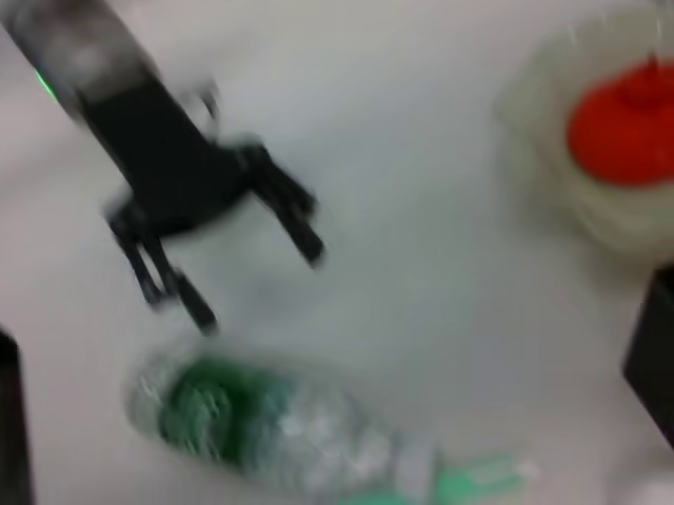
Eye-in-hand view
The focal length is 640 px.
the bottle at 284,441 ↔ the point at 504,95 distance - 26.3 centimetres
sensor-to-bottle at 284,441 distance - 32.6 centimetres
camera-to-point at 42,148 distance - 58.0 centimetres
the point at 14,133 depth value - 60.4 centimetres
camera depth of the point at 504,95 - 42.5 centimetres
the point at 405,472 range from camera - 33.4 centimetres
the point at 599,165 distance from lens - 41.3 centimetres
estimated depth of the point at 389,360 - 38.9 centimetres
